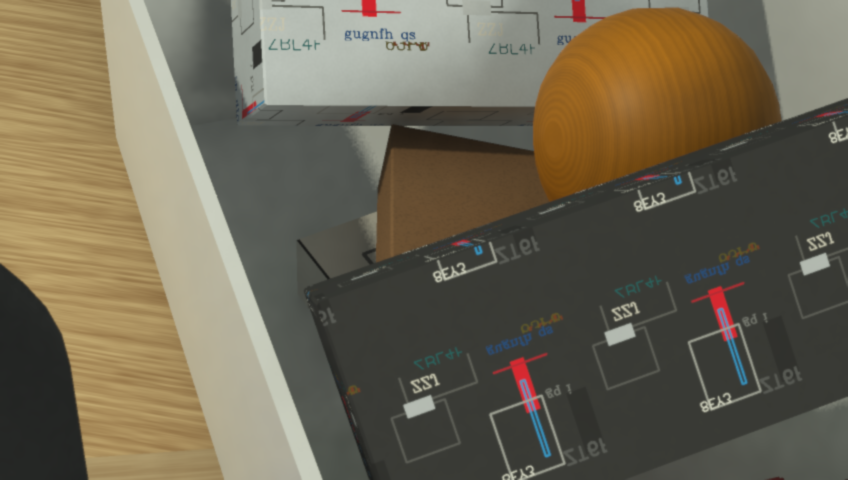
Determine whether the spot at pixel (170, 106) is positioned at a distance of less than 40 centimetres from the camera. Nope
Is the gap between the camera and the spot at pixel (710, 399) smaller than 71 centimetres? Yep
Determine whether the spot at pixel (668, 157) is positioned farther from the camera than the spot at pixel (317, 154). Nope
